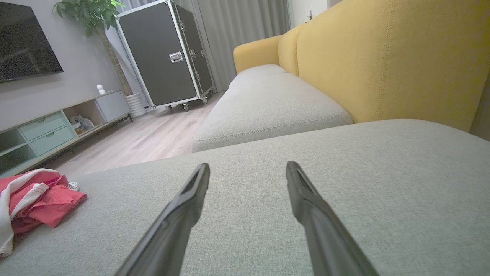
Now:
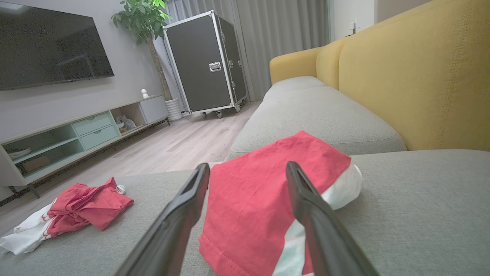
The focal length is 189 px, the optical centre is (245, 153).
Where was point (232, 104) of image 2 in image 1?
[198, 96]
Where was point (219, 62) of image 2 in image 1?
[180, 52]
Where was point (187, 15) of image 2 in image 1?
[141, 3]
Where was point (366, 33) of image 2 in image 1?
[318, 19]
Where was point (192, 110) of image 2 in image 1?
[156, 105]
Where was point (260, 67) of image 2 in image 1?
[224, 56]
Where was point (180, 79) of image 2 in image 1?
[139, 72]
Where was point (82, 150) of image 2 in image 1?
[34, 156]
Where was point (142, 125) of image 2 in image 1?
[101, 124]
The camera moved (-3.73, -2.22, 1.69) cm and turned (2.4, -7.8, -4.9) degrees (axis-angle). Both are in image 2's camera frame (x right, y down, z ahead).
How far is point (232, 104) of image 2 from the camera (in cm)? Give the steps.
Match in image 1: (198, 96)
Lens distortion: small
With the camera's turn undone = (198, 96) rotated by (-2.4, 7.8, 4.9) degrees = (229, 103)
Shift in x = 229 - 232 = -3 px, too small to triangulate
Estimated depth ≈ 263.9 cm
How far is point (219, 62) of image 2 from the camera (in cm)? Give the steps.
Match in image 1: (180, 52)
Lens distortion: small
With the camera's turn undone = (180, 52) rotated by (-2.4, 7.8, 4.9) degrees = (217, 61)
Shift in x = 217 - 219 = -2 px, too small to triangulate
Estimated depth ≈ 243.4 cm
